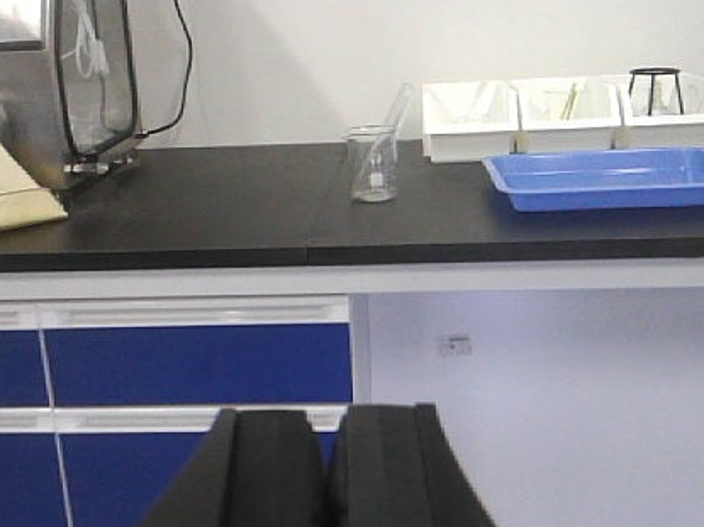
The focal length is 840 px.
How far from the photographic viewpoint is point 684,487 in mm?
1418

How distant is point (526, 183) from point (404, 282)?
13.28 inches

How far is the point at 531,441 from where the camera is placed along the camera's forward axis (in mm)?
1417

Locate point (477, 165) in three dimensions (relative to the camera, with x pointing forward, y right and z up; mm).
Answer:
(1359, 201, 159)

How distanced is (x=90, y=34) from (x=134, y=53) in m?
0.271

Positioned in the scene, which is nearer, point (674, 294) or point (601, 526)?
point (674, 294)

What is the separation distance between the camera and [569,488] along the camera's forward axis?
1.436 m

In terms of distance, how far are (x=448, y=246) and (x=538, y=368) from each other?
1.666 ft

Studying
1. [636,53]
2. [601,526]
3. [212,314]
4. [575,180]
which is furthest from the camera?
[636,53]

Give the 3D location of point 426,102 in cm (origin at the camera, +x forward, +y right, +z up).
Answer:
(140.8, 12.3, 27.1)

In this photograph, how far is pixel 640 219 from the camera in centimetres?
99.9

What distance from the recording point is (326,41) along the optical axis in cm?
161.2

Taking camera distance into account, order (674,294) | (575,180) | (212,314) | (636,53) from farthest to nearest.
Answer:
(636,53) → (674,294) → (575,180) → (212,314)

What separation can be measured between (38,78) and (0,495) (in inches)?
22.10

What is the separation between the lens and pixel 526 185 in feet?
3.953

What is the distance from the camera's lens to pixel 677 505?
4.691 feet

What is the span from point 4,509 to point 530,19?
120.8 centimetres

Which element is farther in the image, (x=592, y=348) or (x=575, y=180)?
(x=592, y=348)

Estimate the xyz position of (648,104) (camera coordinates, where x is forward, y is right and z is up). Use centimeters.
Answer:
(139.2, 48.5, 26.2)

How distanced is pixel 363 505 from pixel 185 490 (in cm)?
2.0

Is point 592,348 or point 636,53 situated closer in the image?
point 592,348

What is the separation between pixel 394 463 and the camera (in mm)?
96

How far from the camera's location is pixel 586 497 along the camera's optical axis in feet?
4.719
